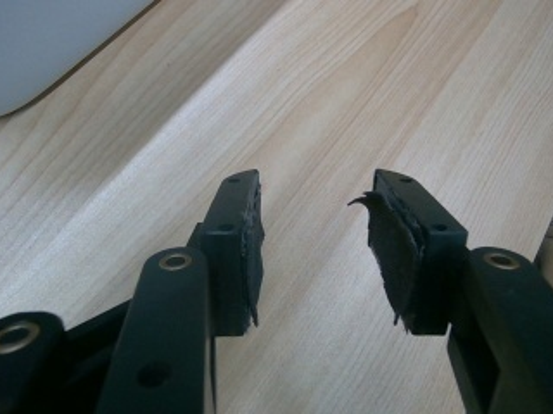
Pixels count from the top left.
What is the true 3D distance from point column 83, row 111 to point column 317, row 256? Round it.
0.12m
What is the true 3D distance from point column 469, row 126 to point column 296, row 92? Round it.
0.09m
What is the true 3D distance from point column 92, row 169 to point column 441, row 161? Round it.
0.16m
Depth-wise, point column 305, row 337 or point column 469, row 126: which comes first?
point column 305, row 337
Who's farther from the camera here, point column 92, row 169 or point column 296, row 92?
point column 296, row 92
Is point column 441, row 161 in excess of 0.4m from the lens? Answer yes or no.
no
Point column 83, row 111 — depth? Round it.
0.16m
